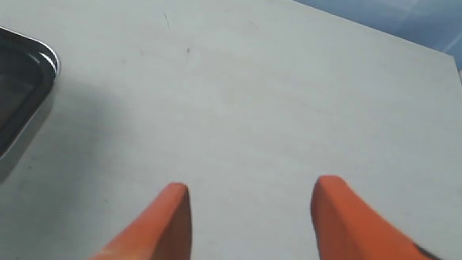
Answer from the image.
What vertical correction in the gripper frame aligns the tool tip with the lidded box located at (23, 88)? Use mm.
55 mm down

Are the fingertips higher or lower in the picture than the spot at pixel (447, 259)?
higher

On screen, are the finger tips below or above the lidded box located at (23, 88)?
below

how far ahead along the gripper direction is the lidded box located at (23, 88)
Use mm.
approximately 293 mm

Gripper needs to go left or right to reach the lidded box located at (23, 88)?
left

